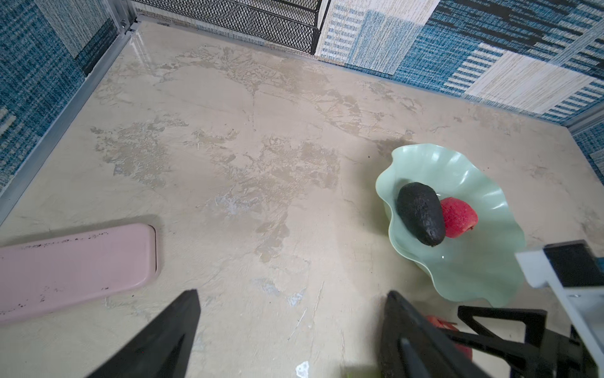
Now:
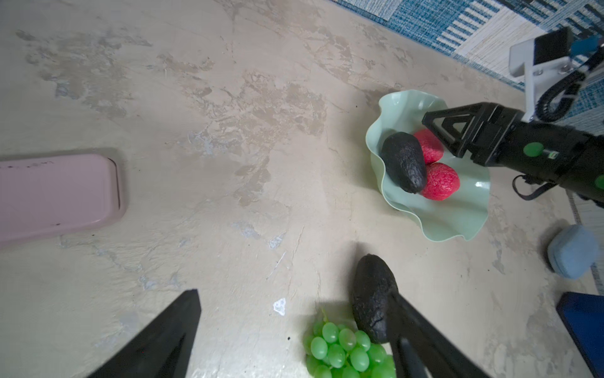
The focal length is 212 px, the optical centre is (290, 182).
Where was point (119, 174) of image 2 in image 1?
[157, 238]
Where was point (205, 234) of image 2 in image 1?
[229, 292]
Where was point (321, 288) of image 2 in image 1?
[346, 350]
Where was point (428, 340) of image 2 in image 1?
on the gripper
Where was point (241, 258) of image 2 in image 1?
[263, 316]
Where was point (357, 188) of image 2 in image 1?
[376, 238]
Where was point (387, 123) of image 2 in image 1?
[400, 173]
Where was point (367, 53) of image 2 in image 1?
[375, 106]
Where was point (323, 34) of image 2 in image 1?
[332, 96]
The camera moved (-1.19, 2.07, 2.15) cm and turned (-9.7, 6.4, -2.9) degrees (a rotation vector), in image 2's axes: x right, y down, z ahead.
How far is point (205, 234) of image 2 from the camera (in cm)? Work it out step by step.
In image 1: (229, 292)
Lens distortion: small, but non-square pixels can throw off triangulation
Depth by eye: about 25.1 cm
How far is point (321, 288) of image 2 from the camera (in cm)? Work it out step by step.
In image 1: (346, 350)
Lens distortion: small, but non-square pixels can throw off triangulation
Depth by eye: about 27.6 cm
